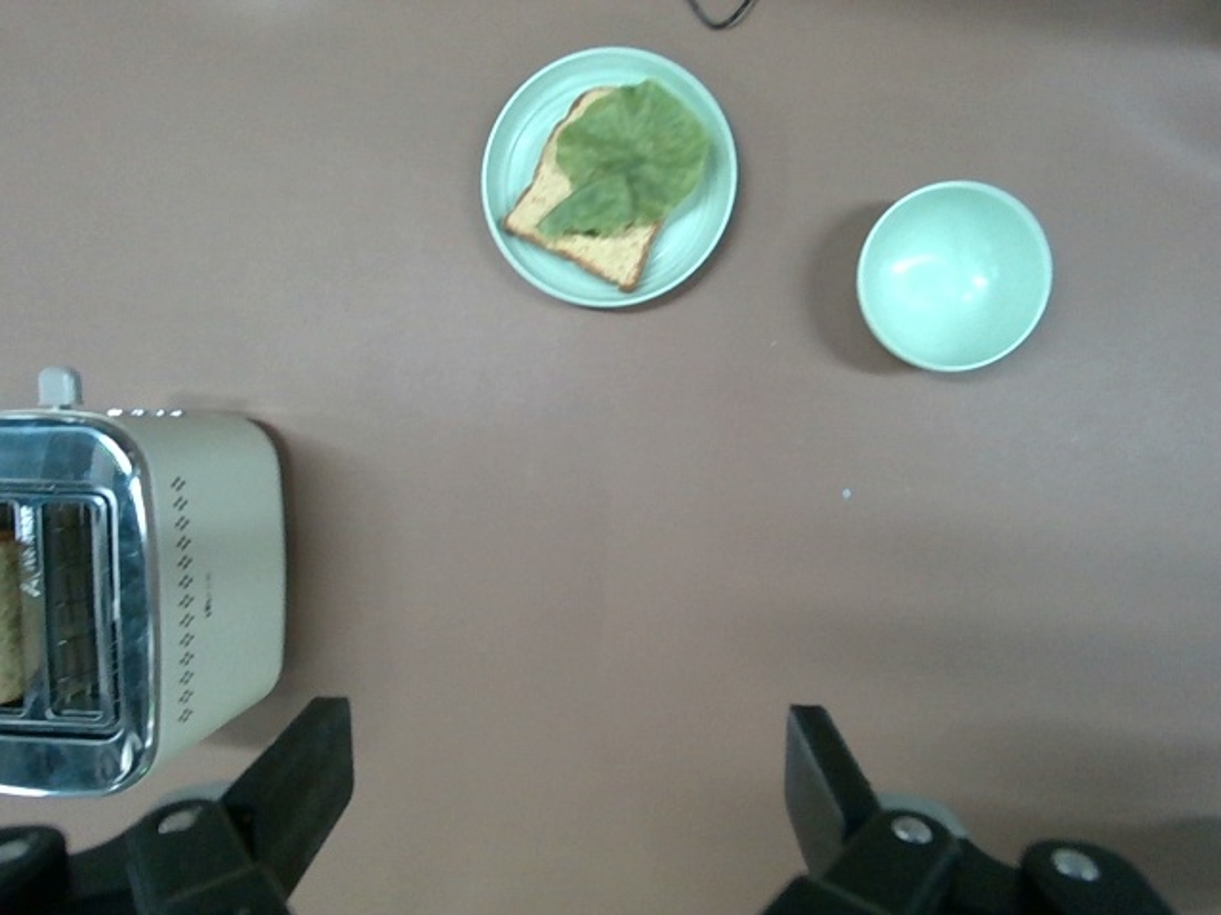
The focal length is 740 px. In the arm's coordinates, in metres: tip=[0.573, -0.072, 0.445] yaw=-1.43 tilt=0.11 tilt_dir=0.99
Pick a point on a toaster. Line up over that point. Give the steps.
Toaster: pixel (142, 515)
Where the gripper would land: (648, 530)
Offset right in the image ≈ -0.314 m
Offset up in the image ≈ 0.032 m
Image right, in the arm's axes = (cos(yaw), sin(yaw)) = (cos(-1.43), sin(-1.43)) = (0.140, -0.990)
Image up, in the arm's axes = (-sin(yaw), cos(yaw)) = (0.990, 0.140)
Move = offset right × image right + offset up × image up = -0.314 × (0.140, -0.990) + 0.032 × (0.990, 0.140) = (-0.012, 0.315) m
Goal = tip + move = (0.573, -0.072) + (-0.012, 0.315) = (0.561, 0.243) m
Length of the move = √((-0.012)² + 0.315²) = 0.315 m
Lined up before moving (within 0.02 m)? 0.315 ≥ 0.02, so no
